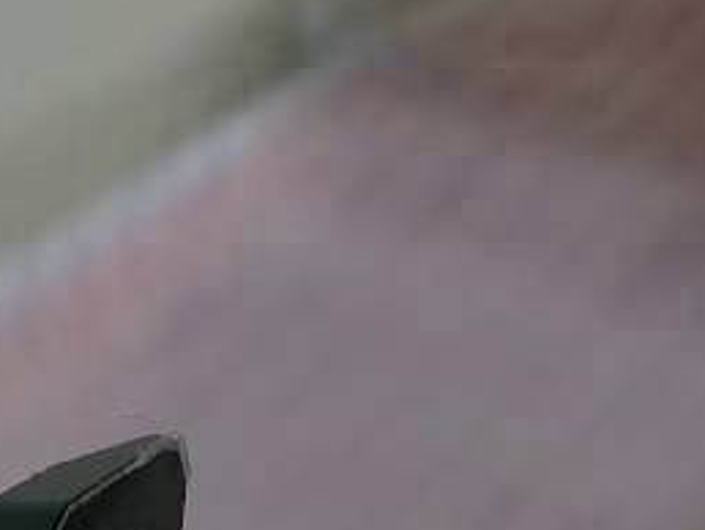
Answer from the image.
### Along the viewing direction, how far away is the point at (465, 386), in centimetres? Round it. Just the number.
18

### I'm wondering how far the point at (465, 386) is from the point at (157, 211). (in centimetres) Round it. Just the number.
7

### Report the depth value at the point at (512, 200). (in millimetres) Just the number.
209

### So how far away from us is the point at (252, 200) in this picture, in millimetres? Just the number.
213

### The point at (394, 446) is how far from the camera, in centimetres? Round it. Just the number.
17

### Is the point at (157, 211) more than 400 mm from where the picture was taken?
no

